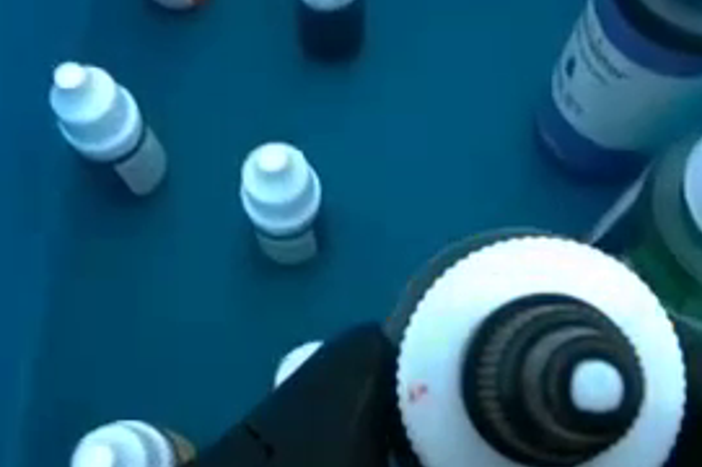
[INFO] width of the black cap: 15 mm
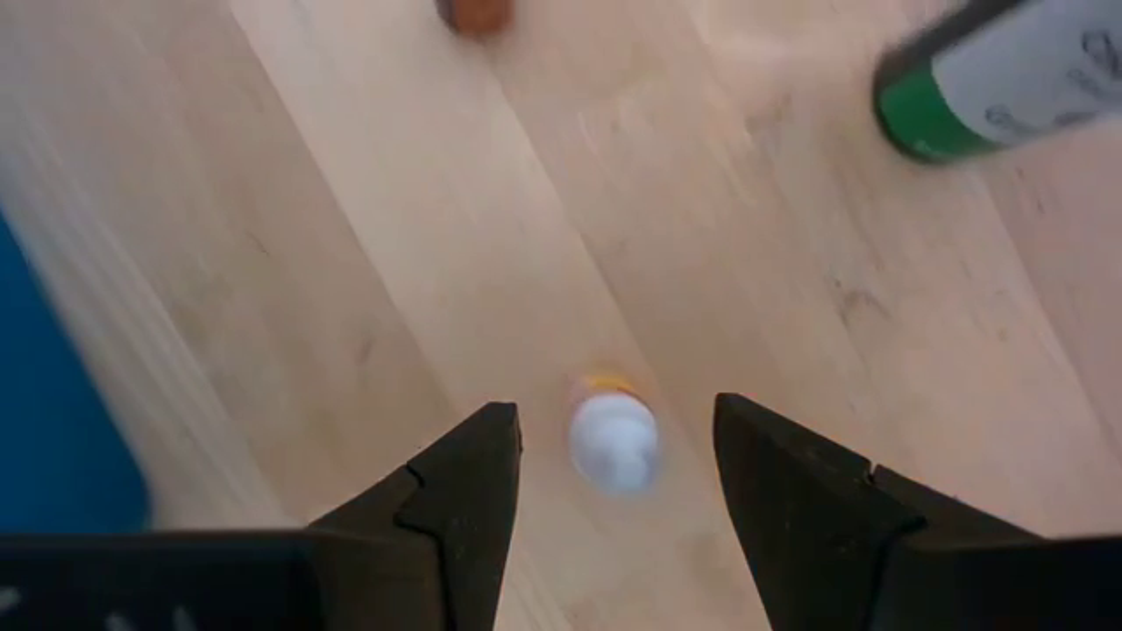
[INFO] width of the white cap: 16 mm
